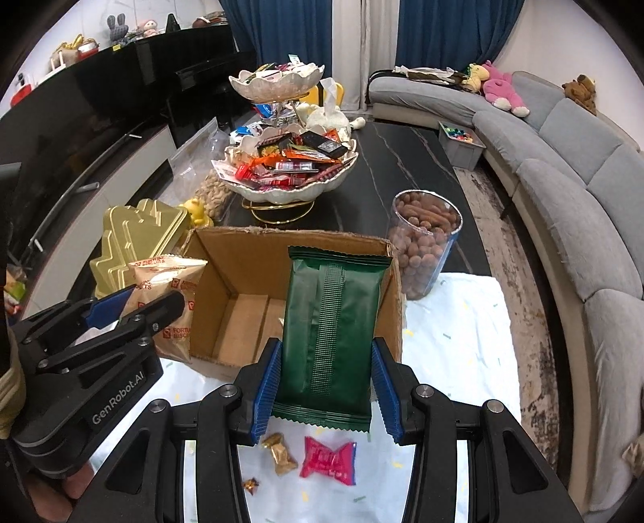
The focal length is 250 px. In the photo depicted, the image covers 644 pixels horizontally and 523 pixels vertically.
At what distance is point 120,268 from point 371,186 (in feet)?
1.764

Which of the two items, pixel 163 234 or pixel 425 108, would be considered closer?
pixel 163 234

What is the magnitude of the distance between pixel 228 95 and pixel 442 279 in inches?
75.86

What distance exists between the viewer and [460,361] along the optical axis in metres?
0.314

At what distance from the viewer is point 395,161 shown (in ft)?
2.058

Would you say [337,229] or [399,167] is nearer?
[337,229]

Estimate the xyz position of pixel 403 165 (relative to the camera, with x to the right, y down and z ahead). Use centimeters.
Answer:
(21.6, -30.8, 61.6)

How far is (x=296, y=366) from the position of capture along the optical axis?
113 mm

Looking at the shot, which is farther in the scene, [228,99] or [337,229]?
[228,99]

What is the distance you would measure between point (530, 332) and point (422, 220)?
826 millimetres

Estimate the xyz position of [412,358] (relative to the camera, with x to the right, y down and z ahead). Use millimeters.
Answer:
(123, 116, 324)

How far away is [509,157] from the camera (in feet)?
2.907

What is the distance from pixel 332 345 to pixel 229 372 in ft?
0.453

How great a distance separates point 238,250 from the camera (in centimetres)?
28.9

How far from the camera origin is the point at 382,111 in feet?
4.732

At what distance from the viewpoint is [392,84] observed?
1.292 m

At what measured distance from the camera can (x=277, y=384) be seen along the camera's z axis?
10.7 centimetres

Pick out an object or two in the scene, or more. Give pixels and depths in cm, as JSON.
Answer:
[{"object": "gold candy", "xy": [280, 453], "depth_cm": 24.5}, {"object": "dark green packet", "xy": [332, 334], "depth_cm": 11.5}, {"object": "pink candy", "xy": [329, 461], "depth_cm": 22.5}, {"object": "tiered snack bowl", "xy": [290, 177], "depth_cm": 41.9}, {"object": "desk", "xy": [403, 153], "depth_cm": 66.1}, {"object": "white cloth", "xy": [455, 354], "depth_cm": 32.0}]
